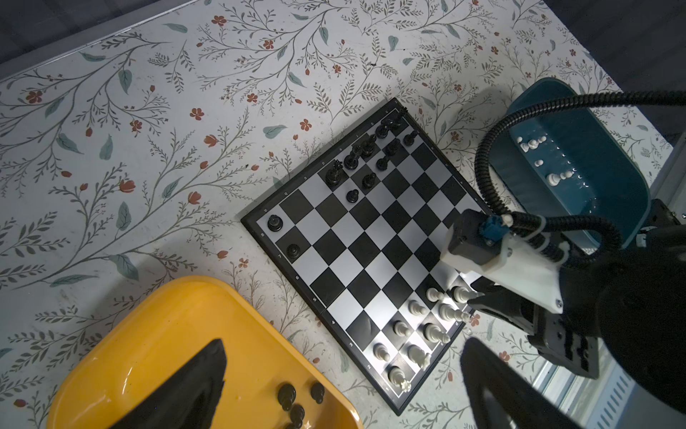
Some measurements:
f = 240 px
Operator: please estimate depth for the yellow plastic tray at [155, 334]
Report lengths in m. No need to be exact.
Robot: about 0.25 m
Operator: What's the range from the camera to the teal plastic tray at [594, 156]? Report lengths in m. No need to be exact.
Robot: about 0.40 m
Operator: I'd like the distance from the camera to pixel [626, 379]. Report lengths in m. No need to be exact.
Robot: about 0.36 m
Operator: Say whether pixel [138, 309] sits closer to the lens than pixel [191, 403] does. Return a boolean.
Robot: false
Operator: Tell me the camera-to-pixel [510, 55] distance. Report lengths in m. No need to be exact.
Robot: about 0.46 m
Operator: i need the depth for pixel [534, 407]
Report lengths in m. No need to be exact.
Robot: about 0.06 m
